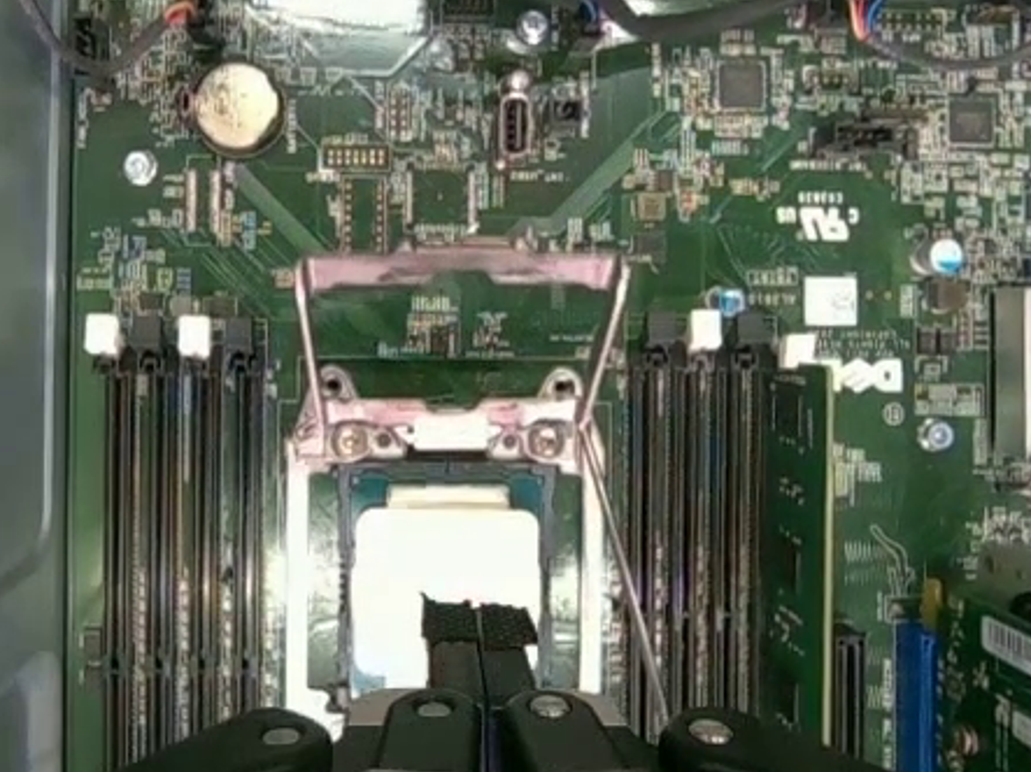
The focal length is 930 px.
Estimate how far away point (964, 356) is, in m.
0.228
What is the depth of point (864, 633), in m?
0.222
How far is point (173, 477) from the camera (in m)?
0.220
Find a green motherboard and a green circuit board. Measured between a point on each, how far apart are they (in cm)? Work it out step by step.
Green motherboard: pixel (811, 210), depth ≈ 22.8 cm
Green circuit board: pixel (776, 173), depth ≈ 22.8 cm
Offset across the image ≈ 1.3 cm
Depth offset = 22.8 - 22.8 = 0.0 cm
Distance = √(offset across the image² + depth offset²) = √(1.3² + 0.0²) = 1.3 cm
